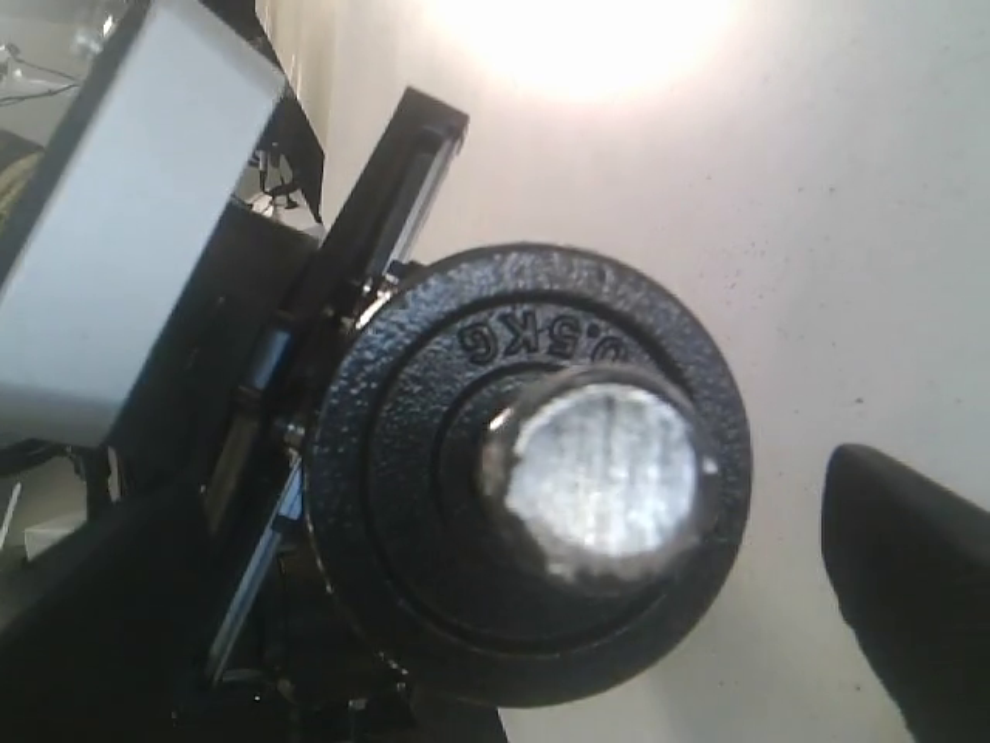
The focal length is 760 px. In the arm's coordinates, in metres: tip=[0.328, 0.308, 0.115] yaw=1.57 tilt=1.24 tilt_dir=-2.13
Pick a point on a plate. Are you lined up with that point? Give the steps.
Plate: pixel (418, 434)
Where the gripper would land if it went straight down: (979, 536)
Offset right in the image ≈ 0.013 m (as if seen from straight overhead; perspective puts the point's pixel left of the landing spot)
Offset up in the image ≈ 0.018 m
Image right, in the arm's axes = (cos(yaw), sin(yaw)) = (cos(1.57), sin(1.57)) = (0.001, 1.000)
Image up, in the arm's axes = (-sin(yaw), cos(yaw)) = (-1.000, 0.001)
Move = offset right * image right + offset up * image up = 0.013 * (0.001, 1.000) + 0.018 * (-1.000, 0.001) = (-0.018, 0.013) m
Goal = tip + move = (0.328, 0.308) + (-0.018, 0.013) = (0.310, 0.321) m
Distance to move = sqrt((-0.018)^2 + 0.013^2) = 0.022 m
Lined up (within 0.02 m)? 0.022 >= 0.02, so no
